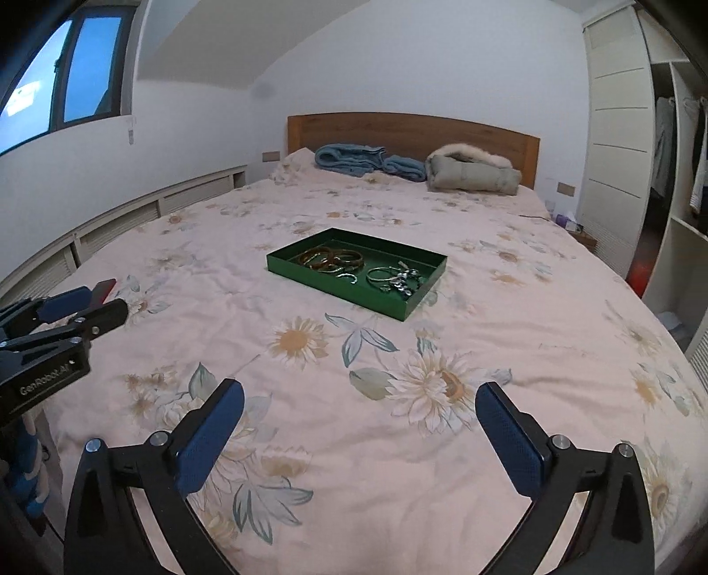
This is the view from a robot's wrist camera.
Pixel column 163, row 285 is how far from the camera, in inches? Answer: 19.0 inches
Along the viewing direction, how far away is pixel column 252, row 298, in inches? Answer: 17.4 inches
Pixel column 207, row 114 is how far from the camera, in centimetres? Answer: 139.4 centimetres
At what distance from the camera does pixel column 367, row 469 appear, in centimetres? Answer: 21.4 centimetres
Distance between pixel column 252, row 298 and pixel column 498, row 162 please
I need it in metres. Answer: 1.530 metres
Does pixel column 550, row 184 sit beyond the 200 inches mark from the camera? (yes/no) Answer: no
